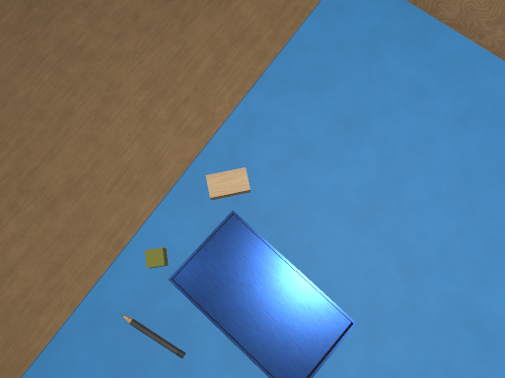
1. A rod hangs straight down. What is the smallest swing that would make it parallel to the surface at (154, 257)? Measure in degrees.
90
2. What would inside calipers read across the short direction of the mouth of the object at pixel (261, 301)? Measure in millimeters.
138
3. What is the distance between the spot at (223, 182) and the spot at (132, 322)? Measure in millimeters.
253
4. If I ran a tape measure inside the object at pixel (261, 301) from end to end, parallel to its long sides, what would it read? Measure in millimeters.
247
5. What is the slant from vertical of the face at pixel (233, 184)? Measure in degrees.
90
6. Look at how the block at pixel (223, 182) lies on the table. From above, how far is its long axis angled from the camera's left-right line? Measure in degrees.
12
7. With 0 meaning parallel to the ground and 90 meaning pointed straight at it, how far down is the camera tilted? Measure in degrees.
78
